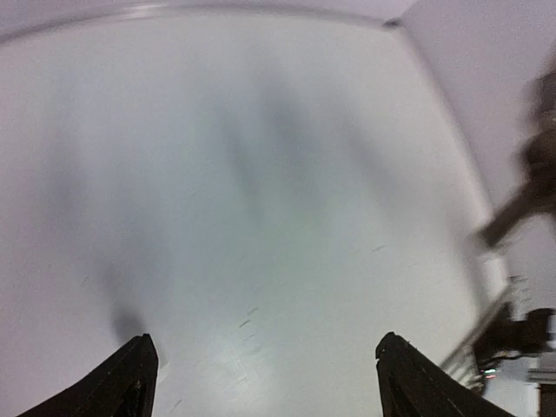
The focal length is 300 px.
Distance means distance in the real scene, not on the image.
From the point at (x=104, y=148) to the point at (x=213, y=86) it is 16.9 cm.
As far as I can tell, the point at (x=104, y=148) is 30.7 cm from the camera.
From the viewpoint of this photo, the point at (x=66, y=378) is 22.2 cm away.
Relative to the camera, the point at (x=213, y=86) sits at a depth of 38.3 cm.
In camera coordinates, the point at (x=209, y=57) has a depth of 39.5 cm.
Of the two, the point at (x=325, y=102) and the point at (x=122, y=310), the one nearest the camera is the point at (x=122, y=310).
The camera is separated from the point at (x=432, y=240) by 45.8 cm.
